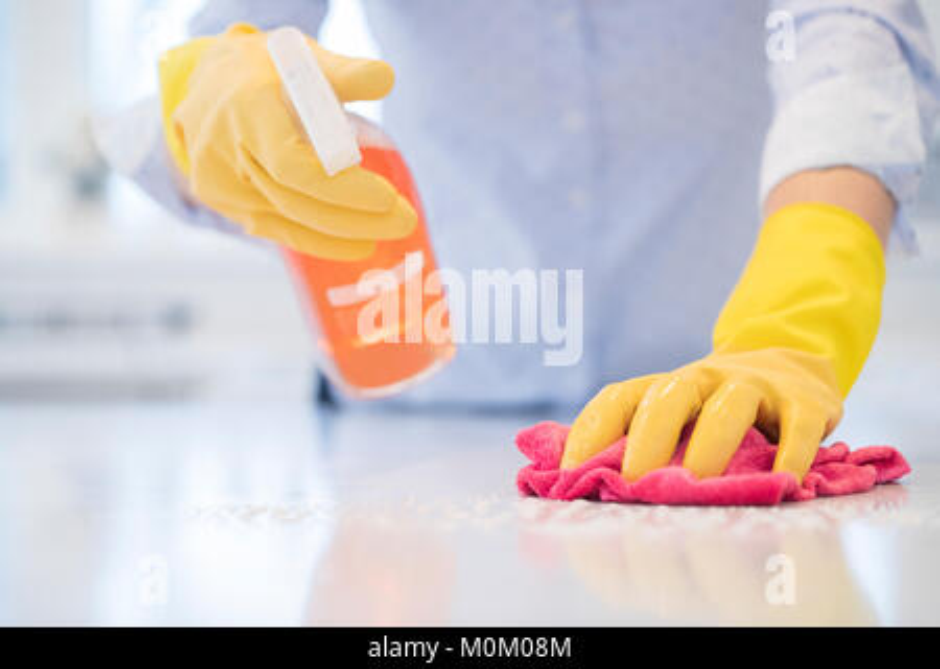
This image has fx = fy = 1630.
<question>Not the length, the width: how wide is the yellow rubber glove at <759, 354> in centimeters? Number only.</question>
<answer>10.7</answer>
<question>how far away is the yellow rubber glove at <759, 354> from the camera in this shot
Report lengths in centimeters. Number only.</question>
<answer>107.4</answer>
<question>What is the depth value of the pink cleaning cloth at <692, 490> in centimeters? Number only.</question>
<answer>94.4</answer>
